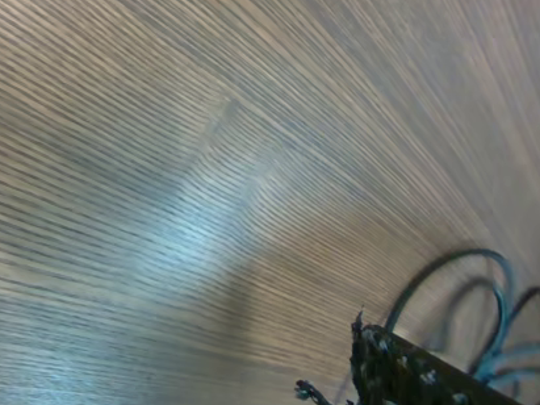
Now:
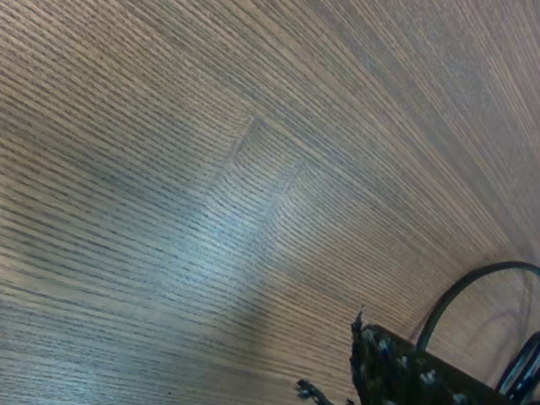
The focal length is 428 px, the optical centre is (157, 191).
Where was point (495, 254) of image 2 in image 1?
[469, 236]
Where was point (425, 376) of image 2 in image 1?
on the gripper
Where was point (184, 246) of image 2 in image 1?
[160, 230]
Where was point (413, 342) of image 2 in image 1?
[385, 321]
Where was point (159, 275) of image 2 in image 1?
[135, 260]
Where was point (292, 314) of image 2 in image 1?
[270, 297]
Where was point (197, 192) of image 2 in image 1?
[172, 175]
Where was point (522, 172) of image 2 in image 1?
[495, 155]
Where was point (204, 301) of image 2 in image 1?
[181, 286]
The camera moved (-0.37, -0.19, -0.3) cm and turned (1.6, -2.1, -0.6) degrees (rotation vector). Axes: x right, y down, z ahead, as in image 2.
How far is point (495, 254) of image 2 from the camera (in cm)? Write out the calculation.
In image 1: (469, 236)
Lens distortion: too large to triangulate
Depth ≈ 31.2 cm
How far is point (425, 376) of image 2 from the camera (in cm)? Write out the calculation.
In image 1: it moves with the camera, so can't triangulate
Depth ≈ 7.3 cm
